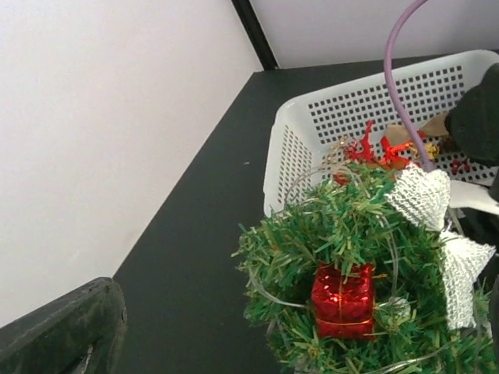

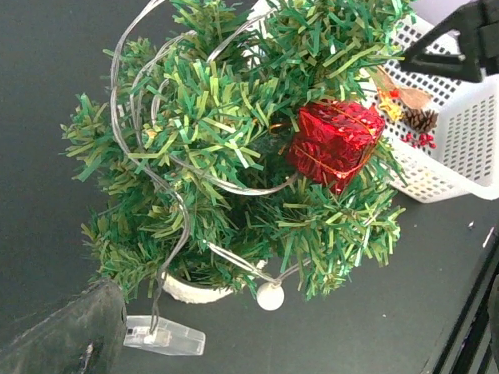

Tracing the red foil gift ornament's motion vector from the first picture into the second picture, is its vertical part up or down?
Up
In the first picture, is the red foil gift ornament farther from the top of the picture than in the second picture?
Yes
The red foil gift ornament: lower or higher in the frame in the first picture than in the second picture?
Lower
